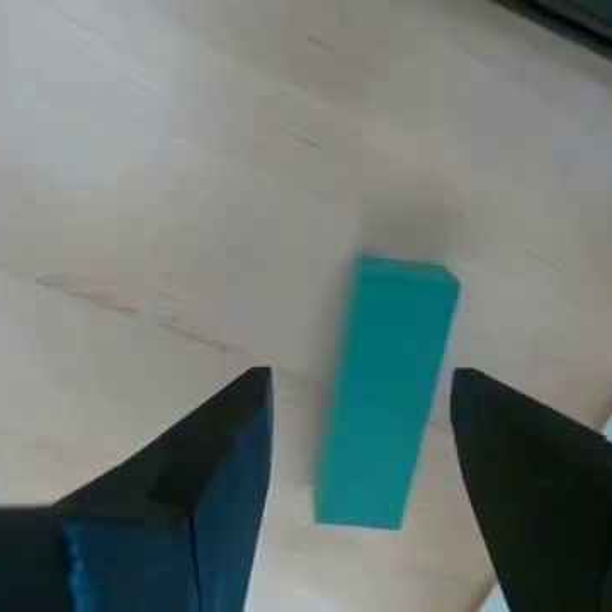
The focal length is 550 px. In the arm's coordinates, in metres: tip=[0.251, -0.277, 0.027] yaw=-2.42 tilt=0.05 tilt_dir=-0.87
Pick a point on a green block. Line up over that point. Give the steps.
Green block: at (403, 296)
Going straight down, the gripper lands at: (349, 335)
Error right in the picture ≈ 0.013 m
Error up in the picture ≈ 0.011 m
Picture right, in the arm's axes = (cos(yaw), sin(yaw)) = (cos(-2.42), sin(-2.42)) = (-0.751, -0.661)
Picture up, in the arm's axes = (-sin(yaw), cos(yaw)) = (0.661, -0.751)
Move = error right × picture right + error up × picture up = 0.013 × (-0.751, -0.661) + 0.011 × (0.661, -0.751) = (-0.002, -0.017) m
Target = tip + move = (0.251, -0.277) + (-0.002, -0.017) = (0.249, -0.294) m
Distance to move = √((-0.002)² + (-0.017)²) = 0.017 m
Already lined up (within 0.02 m)? 0.017 < 0.02, so yes
